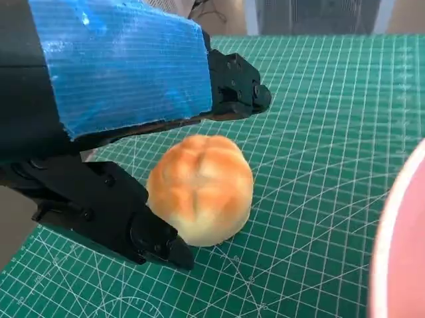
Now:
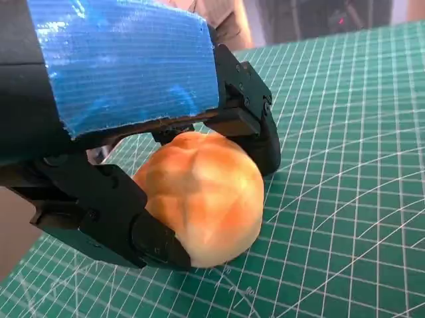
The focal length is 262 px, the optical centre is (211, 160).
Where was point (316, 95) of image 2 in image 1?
[300, 97]
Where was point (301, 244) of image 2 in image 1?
[276, 226]
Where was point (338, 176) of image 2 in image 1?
[309, 174]
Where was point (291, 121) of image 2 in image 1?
[277, 120]
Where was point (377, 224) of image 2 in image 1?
[332, 215]
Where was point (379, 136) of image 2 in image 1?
[345, 143]
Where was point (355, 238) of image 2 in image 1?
[315, 224]
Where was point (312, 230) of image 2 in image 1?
[285, 216]
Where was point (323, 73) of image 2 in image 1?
[308, 75]
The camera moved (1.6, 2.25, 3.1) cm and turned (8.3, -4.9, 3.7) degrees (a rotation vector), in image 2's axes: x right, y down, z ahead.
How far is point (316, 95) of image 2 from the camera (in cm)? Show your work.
In image 1: (300, 97)
Lens distortion: small
Corrected for the turn = (300, 97) rotated by (-8.3, 4.9, -3.7) degrees = (320, 128)
Parallax in y = 128 - 95 = 33 px
Pixels from centre = 128 - 160 = -32 px
Depth = (focal length × move down - pixels from centre × move ahead) / parallax = (262 × 2.25 - (-32) × 3.1) / 33 = (589.5 - (-99.2)) / 33 = 688.7 / 33 = 20.9 cm
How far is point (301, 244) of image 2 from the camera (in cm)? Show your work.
In image 1: (276, 226)
Lens distortion: small
Corrected for the turn = (276, 226) rotated by (-8.3, 4.9, -3.7) degrees = (310, 265)
Parallax in y = 265 - 244 = 21 px
Pixels from centre = 265 - 160 = 105 px
Depth = (focal length × move down - pixels from centre × move ahead) / parallax = (262 × 2.25 - 105 × 3.1) / 21 = (589.5 - 325.5) / 21 = 264 / 21 = 12.6 cm
